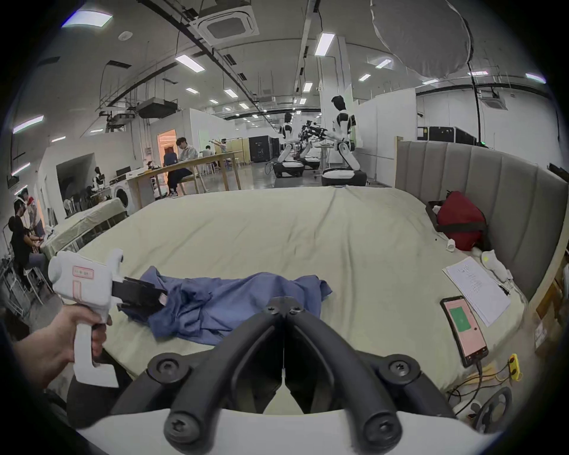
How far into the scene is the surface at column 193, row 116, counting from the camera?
5270 mm.
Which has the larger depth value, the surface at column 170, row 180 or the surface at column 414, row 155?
The surface at column 170, row 180.
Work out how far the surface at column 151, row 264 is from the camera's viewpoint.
412 mm.
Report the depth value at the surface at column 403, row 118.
1804 mm.
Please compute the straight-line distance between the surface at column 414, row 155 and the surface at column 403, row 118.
1982 mm.
